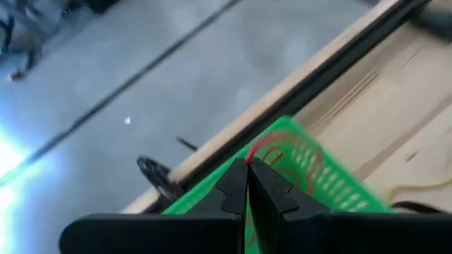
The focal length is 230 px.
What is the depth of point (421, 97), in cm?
23.1
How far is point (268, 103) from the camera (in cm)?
26.2
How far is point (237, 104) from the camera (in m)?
1.32
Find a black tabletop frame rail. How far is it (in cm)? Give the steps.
Position in the image: (397, 14)
Opposite edges: (292, 88), (305, 104)
Span in the image = √((305 − 292)² + (104 − 88)²) = 21 px
Real span ≈ 2.3 cm
Depth = focal length × real span / span in the image = 230 × 2.3 / 21 = 25.2 cm
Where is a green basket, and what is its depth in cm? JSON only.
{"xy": [294, 154], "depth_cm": 21.9}
